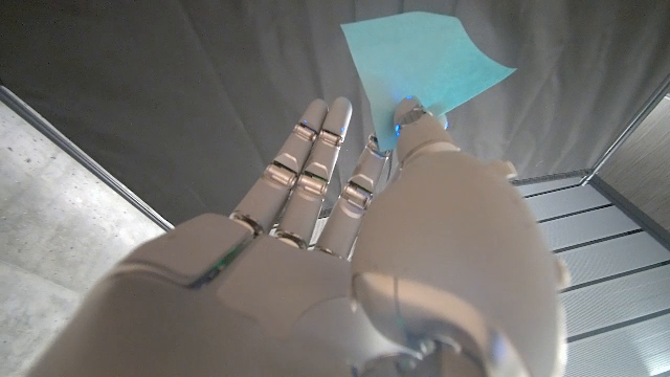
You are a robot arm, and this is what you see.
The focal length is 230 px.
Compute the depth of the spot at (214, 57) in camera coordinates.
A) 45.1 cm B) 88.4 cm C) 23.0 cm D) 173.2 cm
A) 45.1 cm

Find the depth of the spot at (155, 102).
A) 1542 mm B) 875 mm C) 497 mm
C) 497 mm

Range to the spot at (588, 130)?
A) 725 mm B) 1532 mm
A) 725 mm

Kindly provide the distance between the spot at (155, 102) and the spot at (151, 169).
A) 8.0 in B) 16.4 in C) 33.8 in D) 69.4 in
A) 8.0 in

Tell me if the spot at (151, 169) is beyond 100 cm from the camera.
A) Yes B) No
B) No

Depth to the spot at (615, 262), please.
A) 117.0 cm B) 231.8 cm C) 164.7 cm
A) 117.0 cm

